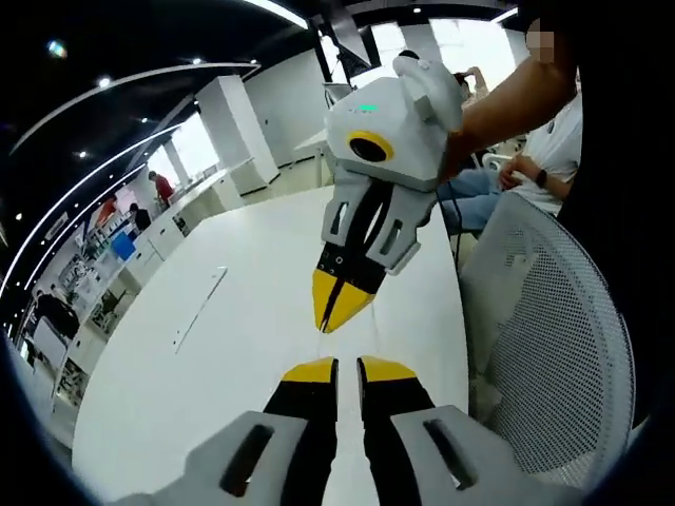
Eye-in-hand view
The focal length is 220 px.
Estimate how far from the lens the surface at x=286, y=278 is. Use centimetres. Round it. Maybe 48 cm.
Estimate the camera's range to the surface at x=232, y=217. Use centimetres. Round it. It's roughly 94 cm from the lens.
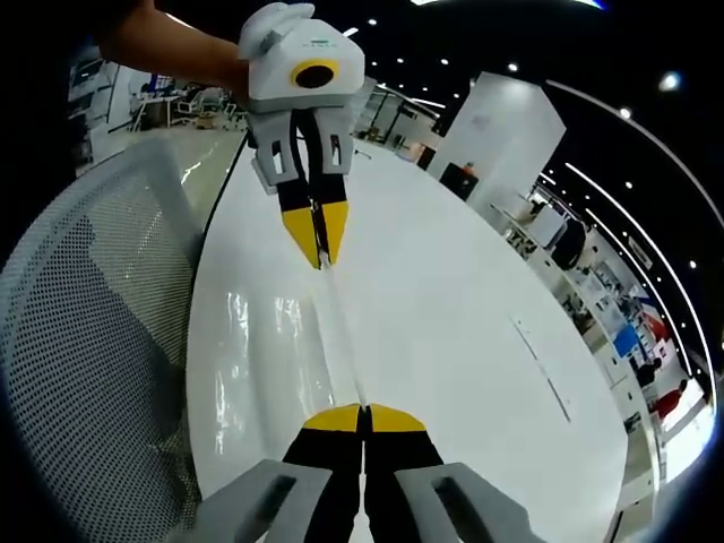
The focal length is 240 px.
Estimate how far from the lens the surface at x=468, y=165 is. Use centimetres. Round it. Maybe 226 cm.
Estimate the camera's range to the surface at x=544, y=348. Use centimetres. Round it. It's roughly 45 cm from the lens.
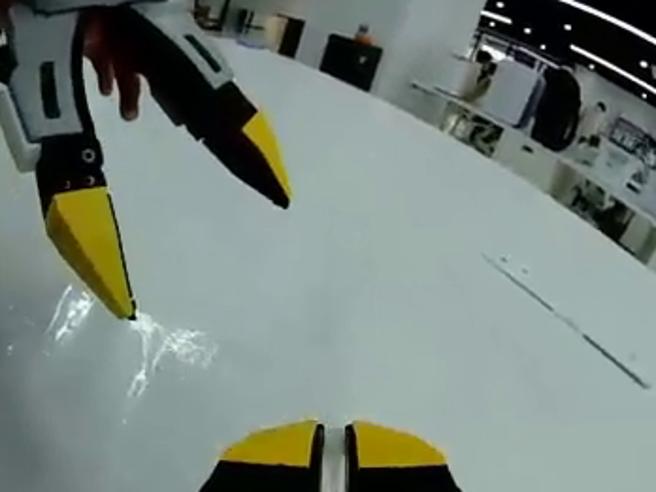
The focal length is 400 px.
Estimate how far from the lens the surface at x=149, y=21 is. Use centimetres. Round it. Maybe 15 cm.
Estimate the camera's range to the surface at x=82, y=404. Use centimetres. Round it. It's roughly 19 cm from the lens.
